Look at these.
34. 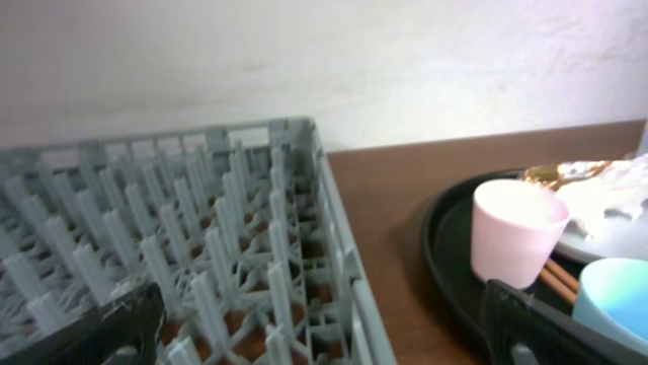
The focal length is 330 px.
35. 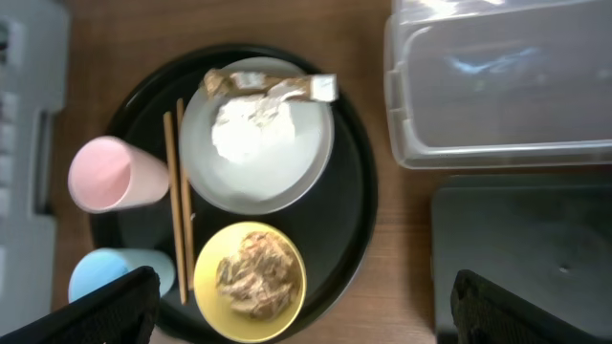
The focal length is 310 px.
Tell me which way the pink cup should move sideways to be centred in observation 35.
right
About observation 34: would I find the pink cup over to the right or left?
right
